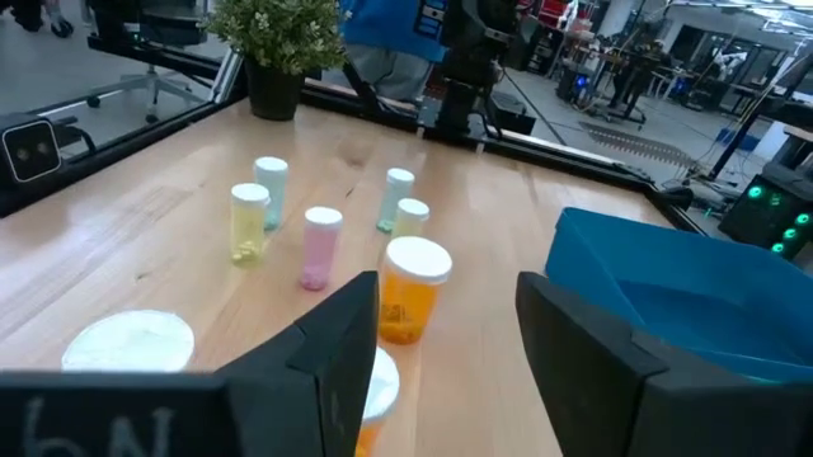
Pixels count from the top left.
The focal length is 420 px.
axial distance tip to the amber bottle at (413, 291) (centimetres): 14
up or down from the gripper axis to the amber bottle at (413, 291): down
